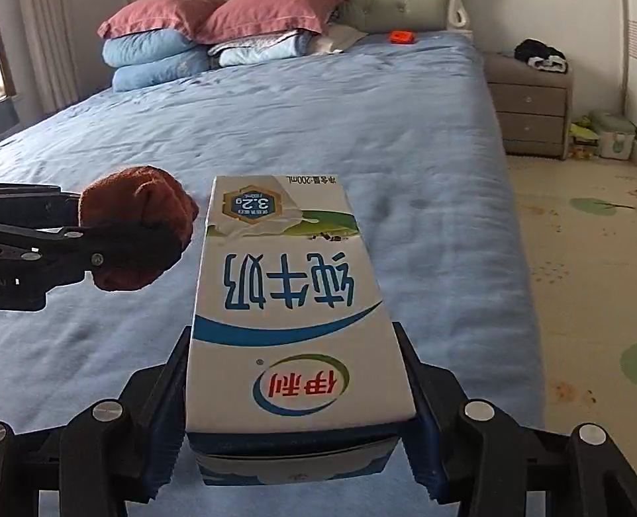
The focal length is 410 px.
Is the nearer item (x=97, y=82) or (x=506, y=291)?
(x=506, y=291)

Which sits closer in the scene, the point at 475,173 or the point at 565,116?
the point at 475,173

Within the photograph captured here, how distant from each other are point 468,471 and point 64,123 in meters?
1.686

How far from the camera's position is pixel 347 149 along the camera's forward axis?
1.773 ft

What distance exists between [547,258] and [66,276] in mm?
1209

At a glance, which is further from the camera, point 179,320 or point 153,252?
point 179,320

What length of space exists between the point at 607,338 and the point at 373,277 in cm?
97.8

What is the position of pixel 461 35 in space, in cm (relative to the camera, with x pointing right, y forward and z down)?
(67.1, 156.7, -99.6)

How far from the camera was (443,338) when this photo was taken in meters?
0.244

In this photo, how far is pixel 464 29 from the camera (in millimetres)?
1632

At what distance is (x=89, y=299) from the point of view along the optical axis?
0.315 m

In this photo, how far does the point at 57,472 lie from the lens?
62 mm

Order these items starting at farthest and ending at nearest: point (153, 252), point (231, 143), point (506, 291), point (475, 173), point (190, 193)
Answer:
point (231, 143) → point (190, 193) → point (475, 173) → point (506, 291) → point (153, 252)

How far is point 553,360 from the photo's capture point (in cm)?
78.1

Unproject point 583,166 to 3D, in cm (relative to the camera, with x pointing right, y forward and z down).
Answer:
(120.0, 151.4, -38.8)

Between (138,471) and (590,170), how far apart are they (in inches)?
76.04

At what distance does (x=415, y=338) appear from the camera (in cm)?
24.7

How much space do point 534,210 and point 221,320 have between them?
4.671 ft

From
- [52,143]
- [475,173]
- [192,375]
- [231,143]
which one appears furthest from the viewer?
[52,143]

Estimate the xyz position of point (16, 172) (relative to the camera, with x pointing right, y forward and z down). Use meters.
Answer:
(-0.749, 0.795, -0.206)

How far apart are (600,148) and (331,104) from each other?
5.198 ft

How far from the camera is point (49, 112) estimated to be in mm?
1969

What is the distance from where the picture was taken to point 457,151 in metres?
0.501
